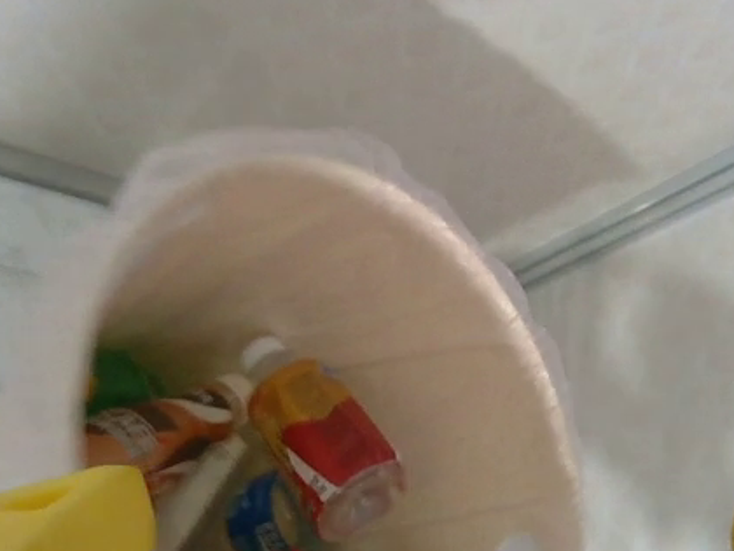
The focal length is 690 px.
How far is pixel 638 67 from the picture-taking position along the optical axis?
545 mm

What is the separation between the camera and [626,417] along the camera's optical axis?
0.733 m

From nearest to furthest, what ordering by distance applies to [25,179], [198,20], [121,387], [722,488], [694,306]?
[121,387], [198,20], [25,179], [722,488], [694,306]

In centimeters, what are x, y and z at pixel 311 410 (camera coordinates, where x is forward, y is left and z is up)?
(40.8, 3.2, -8.0)

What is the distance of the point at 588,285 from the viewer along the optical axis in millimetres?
809

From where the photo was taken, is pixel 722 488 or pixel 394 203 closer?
pixel 394 203

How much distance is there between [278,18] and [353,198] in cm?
18.8

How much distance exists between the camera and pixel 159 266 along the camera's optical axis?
341 millimetres

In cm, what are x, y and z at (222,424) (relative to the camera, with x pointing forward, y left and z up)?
(40.6, 8.3, -8.7)

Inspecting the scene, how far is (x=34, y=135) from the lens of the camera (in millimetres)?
561

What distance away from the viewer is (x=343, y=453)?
1.297ft

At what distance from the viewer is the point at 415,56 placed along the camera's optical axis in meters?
0.512

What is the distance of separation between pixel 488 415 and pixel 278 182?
7.14 inches

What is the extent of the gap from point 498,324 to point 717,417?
1.342 ft

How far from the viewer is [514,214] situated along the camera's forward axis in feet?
2.470

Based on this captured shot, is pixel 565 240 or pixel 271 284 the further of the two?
pixel 565 240

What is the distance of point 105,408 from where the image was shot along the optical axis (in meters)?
0.384

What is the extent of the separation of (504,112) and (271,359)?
0.292 metres

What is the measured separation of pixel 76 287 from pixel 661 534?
66.0 cm

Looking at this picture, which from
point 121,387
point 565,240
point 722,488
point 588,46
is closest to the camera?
point 121,387

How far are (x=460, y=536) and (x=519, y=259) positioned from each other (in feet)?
1.718

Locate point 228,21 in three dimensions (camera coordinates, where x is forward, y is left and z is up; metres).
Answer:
(0.468, 0.091, 0.168)

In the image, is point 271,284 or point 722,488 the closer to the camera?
point 271,284
